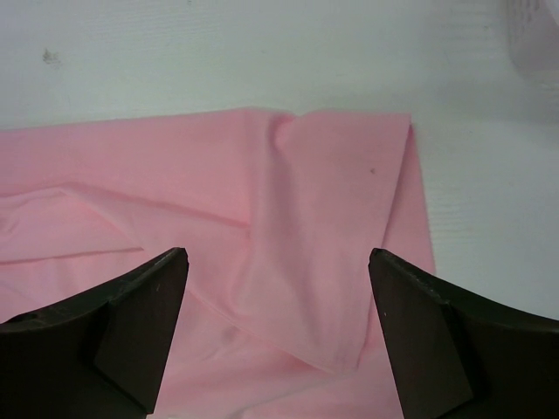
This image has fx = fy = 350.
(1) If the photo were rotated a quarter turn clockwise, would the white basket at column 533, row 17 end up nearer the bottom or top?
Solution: Bottom.
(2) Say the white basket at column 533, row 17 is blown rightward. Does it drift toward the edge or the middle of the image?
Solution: The edge.
